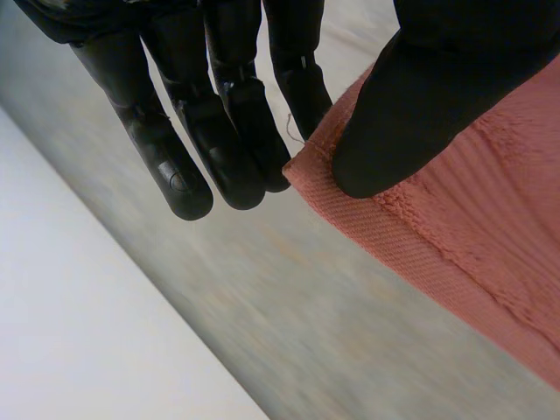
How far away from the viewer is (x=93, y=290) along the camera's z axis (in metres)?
0.56

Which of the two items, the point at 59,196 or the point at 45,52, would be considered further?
the point at 45,52

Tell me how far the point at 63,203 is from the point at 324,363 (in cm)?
61.8

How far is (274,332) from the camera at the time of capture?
0.56 metres

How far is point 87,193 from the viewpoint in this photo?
0.77m

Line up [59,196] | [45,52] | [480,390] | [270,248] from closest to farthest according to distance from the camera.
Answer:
1. [480,390]
2. [270,248]
3. [59,196]
4. [45,52]

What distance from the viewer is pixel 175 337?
571 mm

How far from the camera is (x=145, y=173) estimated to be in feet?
2.34

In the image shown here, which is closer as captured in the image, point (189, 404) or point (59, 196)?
point (189, 404)

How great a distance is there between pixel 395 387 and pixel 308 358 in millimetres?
131

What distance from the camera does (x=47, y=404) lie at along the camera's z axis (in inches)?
14.63

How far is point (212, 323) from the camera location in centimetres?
60.5

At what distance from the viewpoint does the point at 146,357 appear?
50.0cm

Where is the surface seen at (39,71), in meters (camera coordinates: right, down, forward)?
(-0.637, -0.375, 0.899)

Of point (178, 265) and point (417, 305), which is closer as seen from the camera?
point (417, 305)

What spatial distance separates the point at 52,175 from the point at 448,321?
86.4 cm

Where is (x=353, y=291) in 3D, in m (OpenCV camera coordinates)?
(0.110, 0.119, 0.519)

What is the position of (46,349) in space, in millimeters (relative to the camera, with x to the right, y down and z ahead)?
(-293, 171, 425)

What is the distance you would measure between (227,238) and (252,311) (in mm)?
135

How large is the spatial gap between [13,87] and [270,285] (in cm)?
92.8

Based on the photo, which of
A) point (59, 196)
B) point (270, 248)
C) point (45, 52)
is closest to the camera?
point (270, 248)

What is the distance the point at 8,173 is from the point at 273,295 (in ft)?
2.02

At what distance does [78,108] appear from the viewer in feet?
2.70
